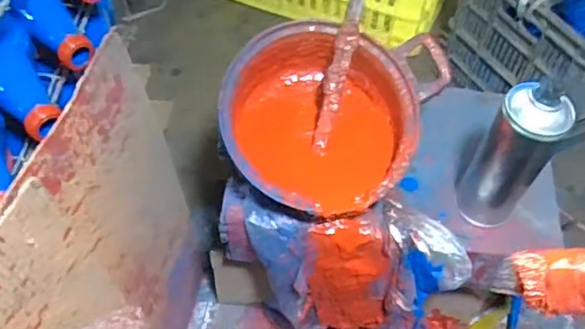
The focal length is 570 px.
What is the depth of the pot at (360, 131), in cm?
61.8
